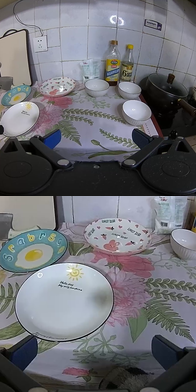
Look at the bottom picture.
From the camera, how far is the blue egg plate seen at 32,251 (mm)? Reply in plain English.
In camera coordinates, the blue egg plate seen at 32,251 has a depth of 522mm.
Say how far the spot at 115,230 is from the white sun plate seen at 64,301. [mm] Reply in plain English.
In the real scene, the spot at 115,230 and the white sun plate seen at 64,301 are separated by 315mm, point to point.
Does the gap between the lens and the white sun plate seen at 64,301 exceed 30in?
No.
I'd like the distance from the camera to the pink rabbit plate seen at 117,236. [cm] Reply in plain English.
Along the camera's viewing axis, the pink rabbit plate seen at 117,236 is 57.5cm out.
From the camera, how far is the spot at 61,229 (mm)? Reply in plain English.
The range from the camera to the spot at 61,229 is 603mm.
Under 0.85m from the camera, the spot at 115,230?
Yes.
